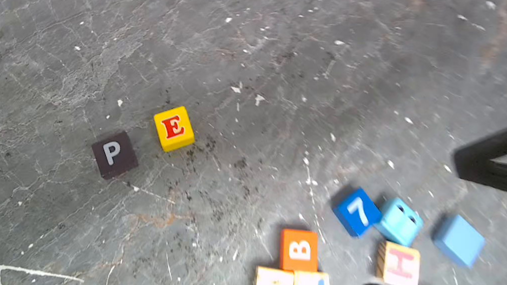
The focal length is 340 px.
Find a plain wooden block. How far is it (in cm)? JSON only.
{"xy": [273, 282], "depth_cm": 27.0}
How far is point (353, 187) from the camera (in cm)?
31.7
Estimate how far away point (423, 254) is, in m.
0.305
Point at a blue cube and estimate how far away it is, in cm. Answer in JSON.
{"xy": [457, 238], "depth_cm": 29.8}
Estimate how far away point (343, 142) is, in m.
0.330
